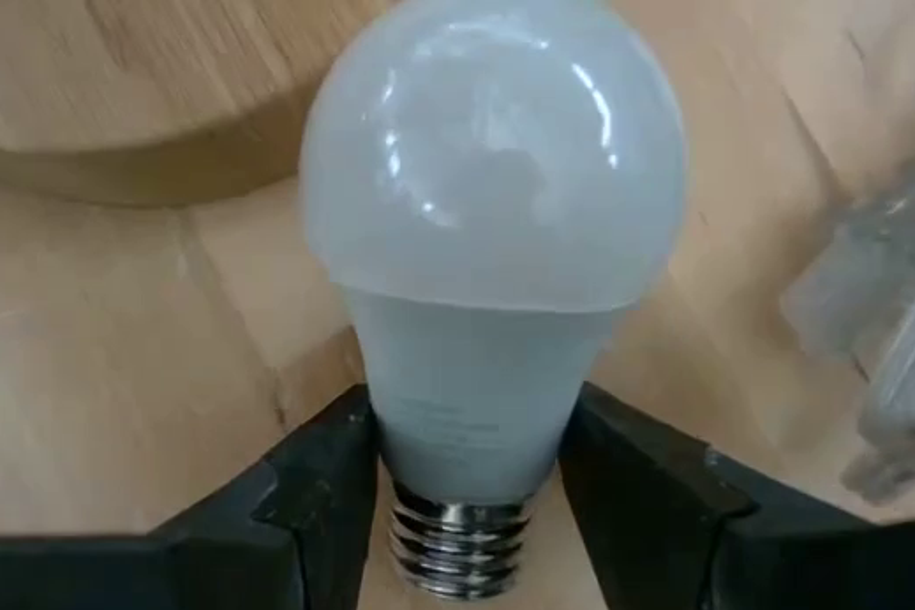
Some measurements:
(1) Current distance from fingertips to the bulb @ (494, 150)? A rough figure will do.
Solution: roughly 2 in
